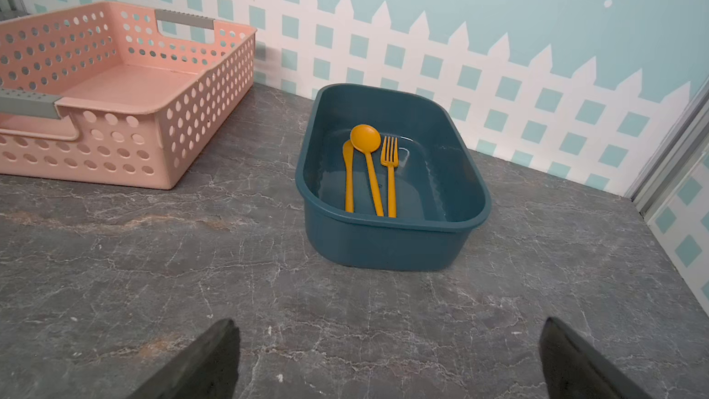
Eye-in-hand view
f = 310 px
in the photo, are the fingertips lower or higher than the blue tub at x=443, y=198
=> In the photo, the fingertips appear lower than the blue tub at x=443, y=198.
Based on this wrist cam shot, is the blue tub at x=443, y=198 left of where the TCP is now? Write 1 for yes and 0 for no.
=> 0
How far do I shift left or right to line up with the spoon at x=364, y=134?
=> From here, 26 mm left.
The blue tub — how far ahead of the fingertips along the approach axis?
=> 227 mm forward.
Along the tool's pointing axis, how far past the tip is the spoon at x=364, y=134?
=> 313 mm forward.
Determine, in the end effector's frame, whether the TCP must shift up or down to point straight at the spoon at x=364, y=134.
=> You'd move down.
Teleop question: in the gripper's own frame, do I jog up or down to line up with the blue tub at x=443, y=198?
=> It's down in the gripper's frame.
